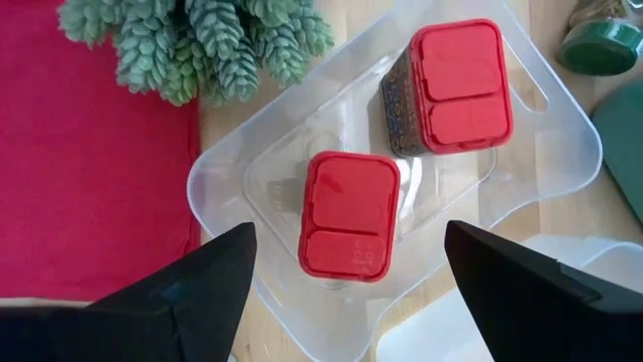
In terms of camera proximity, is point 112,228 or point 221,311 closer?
point 221,311

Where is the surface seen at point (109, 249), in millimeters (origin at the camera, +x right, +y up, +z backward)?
(-159, -53, -242)

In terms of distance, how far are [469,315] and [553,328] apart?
226 millimetres

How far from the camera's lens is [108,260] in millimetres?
242

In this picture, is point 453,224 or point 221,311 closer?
point 221,311

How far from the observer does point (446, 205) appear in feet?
0.849

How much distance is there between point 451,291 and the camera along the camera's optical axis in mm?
262

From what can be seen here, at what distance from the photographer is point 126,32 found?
0.133m

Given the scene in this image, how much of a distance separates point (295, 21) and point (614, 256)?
25.5 centimetres

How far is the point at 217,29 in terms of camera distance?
0.130m

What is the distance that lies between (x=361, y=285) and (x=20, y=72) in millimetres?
300

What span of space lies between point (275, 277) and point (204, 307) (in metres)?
0.197

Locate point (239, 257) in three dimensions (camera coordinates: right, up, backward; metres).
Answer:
(-0.022, -0.021, -0.088)

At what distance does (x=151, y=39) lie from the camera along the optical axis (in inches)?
5.28

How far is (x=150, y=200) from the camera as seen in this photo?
24.2 centimetres

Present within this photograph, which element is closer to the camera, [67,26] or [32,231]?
[67,26]

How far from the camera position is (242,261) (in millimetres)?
91
